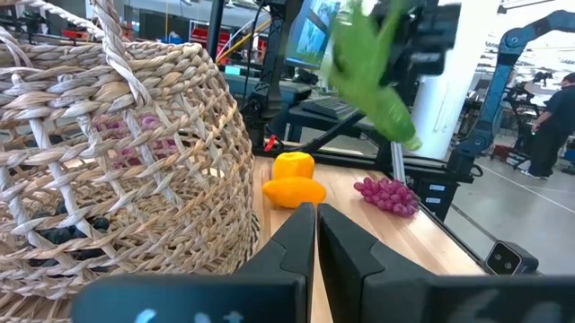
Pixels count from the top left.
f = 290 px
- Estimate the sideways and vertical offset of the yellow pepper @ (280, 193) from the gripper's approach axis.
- left by 2.5 centimeters, down by 12.7 centimeters
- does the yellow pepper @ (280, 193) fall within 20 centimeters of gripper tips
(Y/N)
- N
